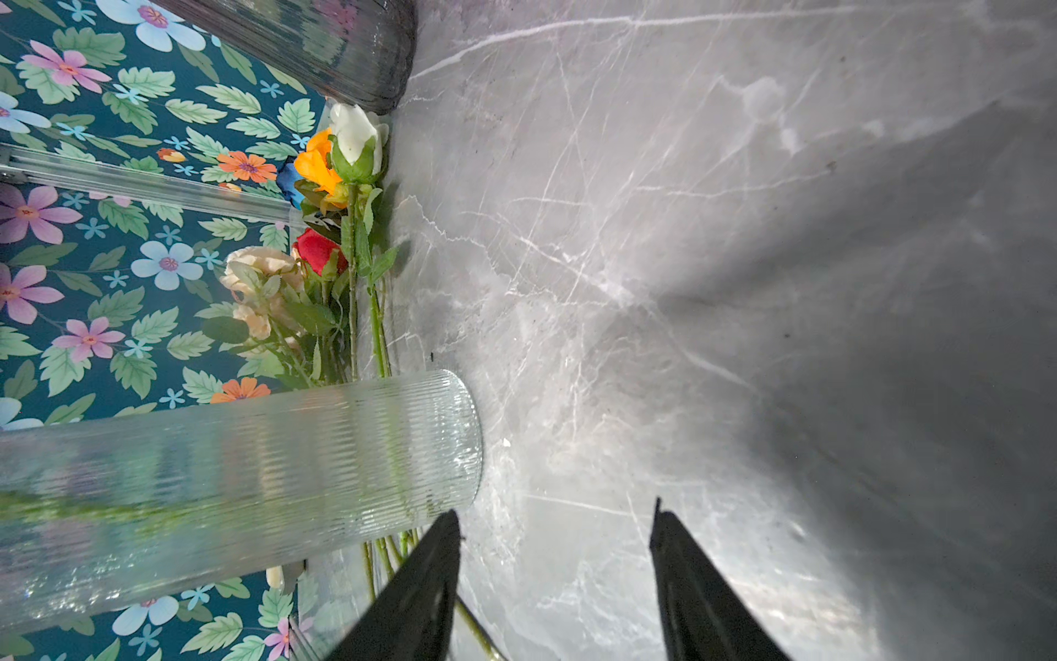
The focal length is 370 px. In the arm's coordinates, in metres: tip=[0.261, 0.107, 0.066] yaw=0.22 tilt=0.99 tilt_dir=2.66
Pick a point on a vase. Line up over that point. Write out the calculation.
Vase: pixel (148, 505)
Spot straight below the gripper: (668, 482)
Error right in the image ≈ -0.142 m
Error up in the image ≈ -0.011 m
Image right, in the arm's axes = (cos(yaw), sin(yaw)) = (cos(0.22), sin(0.22)) = (0.976, 0.218)
Image up, in the arm's axes = (-sin(yaw), cos(yaw)) = (-0.218, 0.976)
Move = error right * image right + error up * image up = -0.142 * (0.976, 0.218) + (-0.011) * (-0.218, 0.976) = (-0.136, -0.042) m
Goal = tip + move = (0.261, 0.107) + (-0.136, -0.042) = (0.125, 0.065) m
Length of the move = sqrt((-0.136)^2 + (-0.042)^2) = 0.142 m
Lined up before moving (within 0.02 m)? 0.142 >= 0.02, so no
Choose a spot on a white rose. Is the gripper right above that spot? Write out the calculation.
White rose: pixel (354, 125)
Spot straight below the gripper: (668, 482)
Error right in the image ≈ -0.259 m
Error up in the image ≈ 0.228 m
Image right, in the arm's axes = (cos(yaw), sin(yaw)) = (cos(0.22), sin(0.22)) = (0.976, 0.218)
Image up, in the arm's axes = (-sin(yaw), cos(yaw)) = (-0.218, 0.976)
Move = error right * image right + error up * image up = -0.259 * (0.976, 0.218) + 0.228 * (-0.218, 0.976) = (-0.302, 0.166) m
Goal = tip + move = (0.261, 0.107) + (-0.302, 0.166) = (-0.041, 0.273) m
Length of the move = sqrt((-0.302)^2 + 0.166^2) = 0.345 m
Lined up (within 0.02 m)? 0.345 >= 0.02, so no
